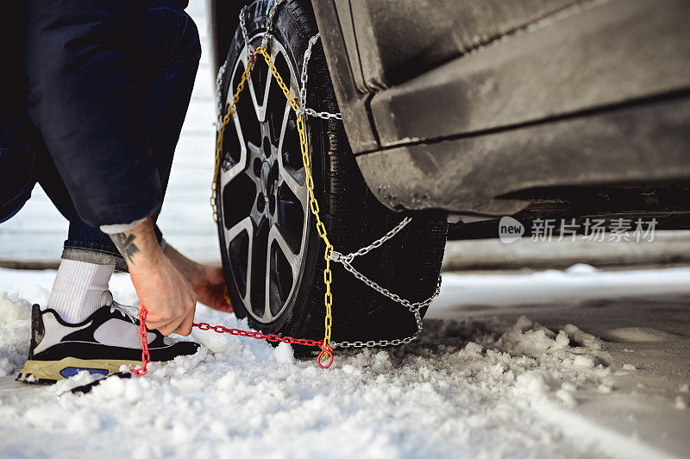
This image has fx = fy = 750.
the white ankle sock at 78,289 width: 0.09 metres
Euclidean the white ankle sock at 78,289–the jeans cuff at 93,254: 0.07 metres
approx. length of the sneaker at 92,344: 0.29 metres
